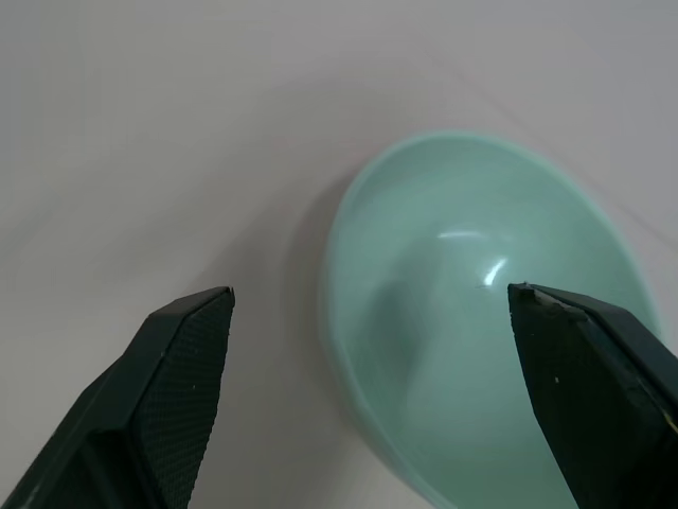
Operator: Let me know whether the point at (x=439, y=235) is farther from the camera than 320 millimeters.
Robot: No.
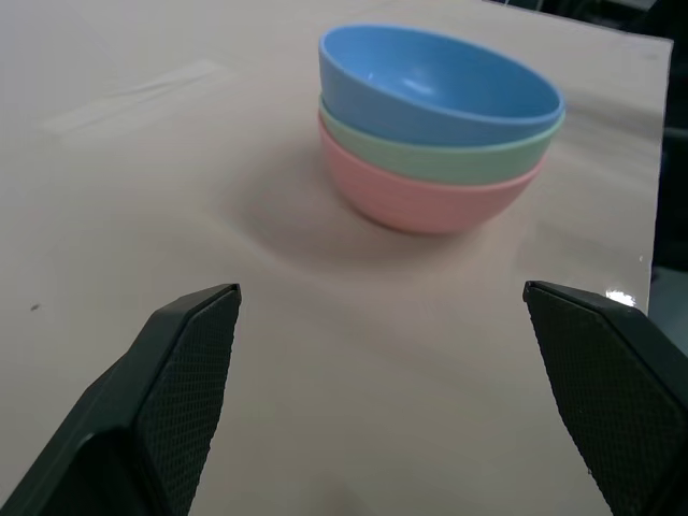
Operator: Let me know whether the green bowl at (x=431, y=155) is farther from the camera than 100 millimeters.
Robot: Yes.
